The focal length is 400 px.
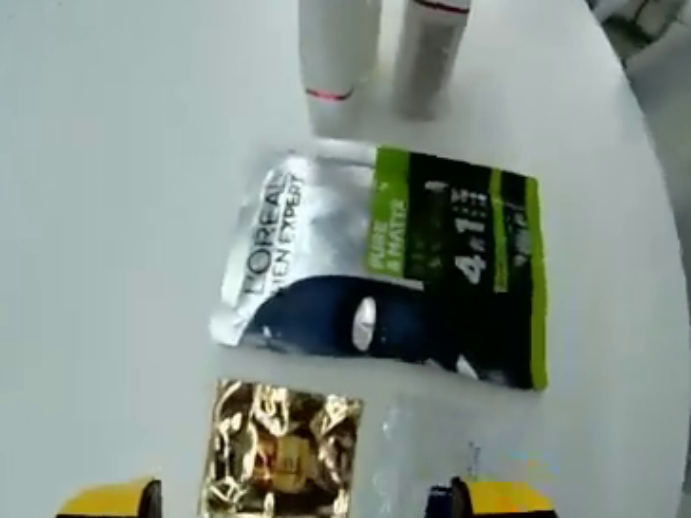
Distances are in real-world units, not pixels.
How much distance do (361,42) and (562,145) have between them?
0.154 metres

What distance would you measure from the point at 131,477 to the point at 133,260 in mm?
107

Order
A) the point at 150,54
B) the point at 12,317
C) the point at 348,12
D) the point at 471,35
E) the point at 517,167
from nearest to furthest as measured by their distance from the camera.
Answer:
the point at 348,12 → the point at 12,317 → the point at 517,167 → the point at 150,54 → the point at 471,35

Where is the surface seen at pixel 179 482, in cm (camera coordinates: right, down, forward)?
(-7.0, 9.6, 14.4)

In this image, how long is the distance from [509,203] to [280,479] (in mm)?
180

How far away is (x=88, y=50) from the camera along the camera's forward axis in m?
0.255

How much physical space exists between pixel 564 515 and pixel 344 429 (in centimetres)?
12.4

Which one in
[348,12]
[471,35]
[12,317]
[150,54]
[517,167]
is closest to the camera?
[348,12]

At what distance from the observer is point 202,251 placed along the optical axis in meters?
0.187

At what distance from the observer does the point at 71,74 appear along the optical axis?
24.2 centimetres

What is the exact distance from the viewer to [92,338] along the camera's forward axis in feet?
0.543

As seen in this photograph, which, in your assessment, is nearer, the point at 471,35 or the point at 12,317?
the point at 12,317

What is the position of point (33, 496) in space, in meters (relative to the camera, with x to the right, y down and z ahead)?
(-0.155, 0.115, 0.129)

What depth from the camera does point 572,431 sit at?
165 mm

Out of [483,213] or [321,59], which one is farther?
[483,213]

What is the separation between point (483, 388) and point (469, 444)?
0.027 meters

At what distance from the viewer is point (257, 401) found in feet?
0.528

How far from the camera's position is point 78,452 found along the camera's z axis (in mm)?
143

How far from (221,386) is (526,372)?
14.2 cm

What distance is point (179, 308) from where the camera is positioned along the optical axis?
0.574 ft

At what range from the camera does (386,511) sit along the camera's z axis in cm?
14.6

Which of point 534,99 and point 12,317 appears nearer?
point 12,317

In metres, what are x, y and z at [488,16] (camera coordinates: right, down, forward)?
(0.131, -0.215, 0.291)
